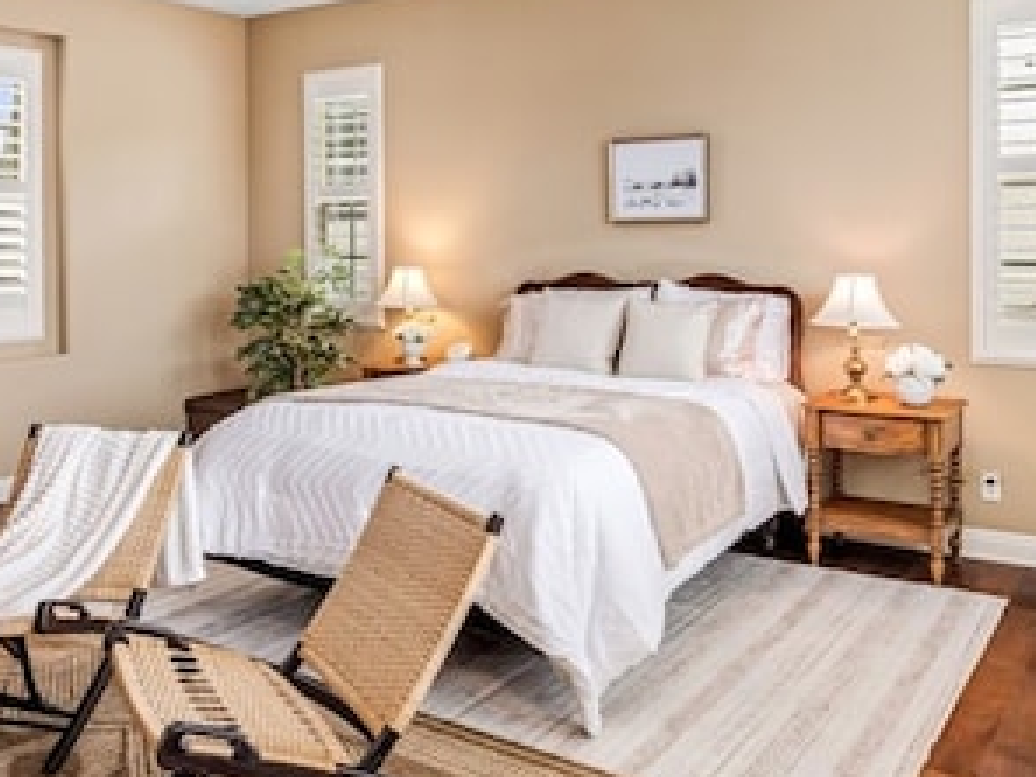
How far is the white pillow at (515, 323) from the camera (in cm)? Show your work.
Opposite edges: (526, 291), (512, 362)
Actual span: about 38.5 cm
Span in the image = sqrt((526 - 512)^2 + (362 - 291)^2) = 72 px
Focal length: about 1060 px
Depth = focal length * actual span / span in the image = 1060 * 38.5 / 72 = 566.8 cm
